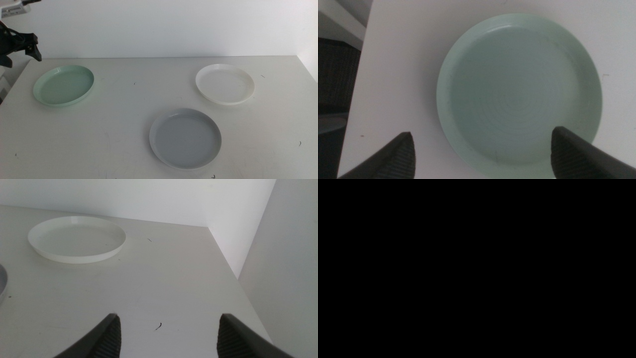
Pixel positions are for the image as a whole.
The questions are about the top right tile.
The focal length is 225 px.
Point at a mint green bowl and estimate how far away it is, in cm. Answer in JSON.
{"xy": [520, 89], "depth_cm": 27.2}
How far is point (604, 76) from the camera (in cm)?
28.5
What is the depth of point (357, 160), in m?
0.247
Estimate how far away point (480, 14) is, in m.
0.284
